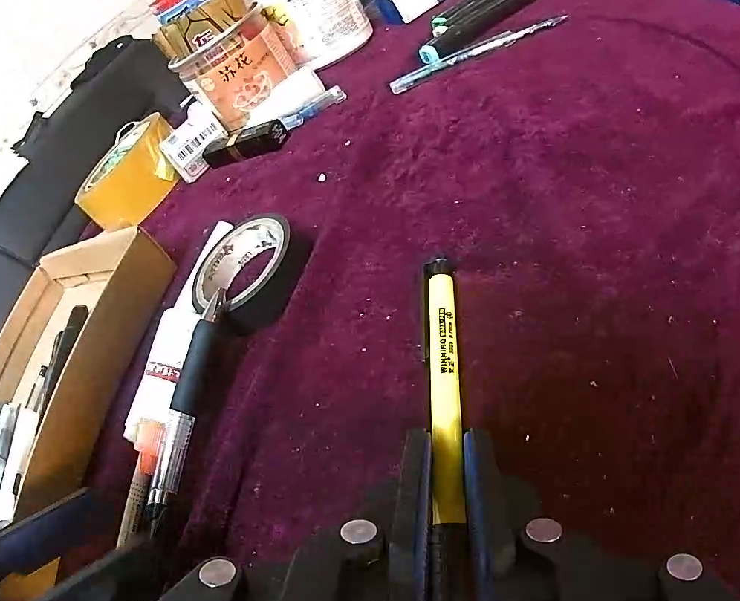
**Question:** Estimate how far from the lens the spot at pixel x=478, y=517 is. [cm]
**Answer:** Around 8.2 cm.

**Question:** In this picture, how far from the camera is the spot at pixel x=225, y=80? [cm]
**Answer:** Around 30.4 cm.

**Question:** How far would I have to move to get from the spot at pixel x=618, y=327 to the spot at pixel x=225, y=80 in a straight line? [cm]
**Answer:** Around 31.2 cm.

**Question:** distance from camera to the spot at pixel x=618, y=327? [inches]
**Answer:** Around 4.9 in.

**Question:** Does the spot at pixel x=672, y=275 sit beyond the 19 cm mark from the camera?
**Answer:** No.

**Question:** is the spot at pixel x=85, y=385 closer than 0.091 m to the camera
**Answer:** No.

